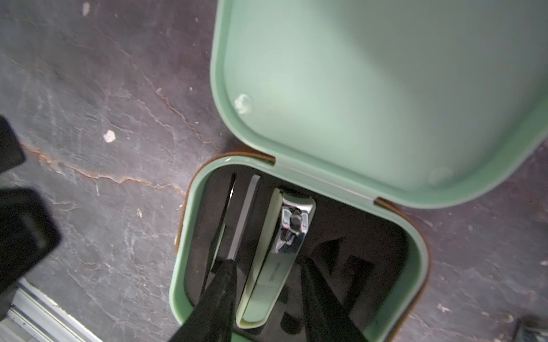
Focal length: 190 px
Input: Now determine: the surface at (x=114, y=152) or the clipper located at (x=293, y=218), which is farther from the camera?
Output: The surface at (x=114, y=152)
Input: Compute the depth of the surface at (x=315, y=192) in camera coordinates.
Output: Roughly 93 millimeters
Input: For this image, determine the depth of the surface at (x=402, y=250).
Output: Roughly 96 millimeters
